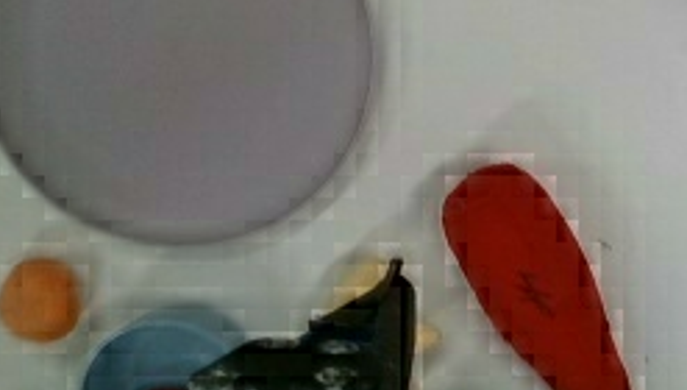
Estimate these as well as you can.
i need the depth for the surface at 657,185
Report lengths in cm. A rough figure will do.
About 50 centimetres
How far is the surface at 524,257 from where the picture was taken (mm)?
About 465 millimetres
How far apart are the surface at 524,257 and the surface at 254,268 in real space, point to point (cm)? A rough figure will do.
About 16 centimetres
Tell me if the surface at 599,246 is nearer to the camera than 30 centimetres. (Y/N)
N
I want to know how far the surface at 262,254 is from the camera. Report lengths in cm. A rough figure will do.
About 53 centimetres
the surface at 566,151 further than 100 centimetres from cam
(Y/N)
N
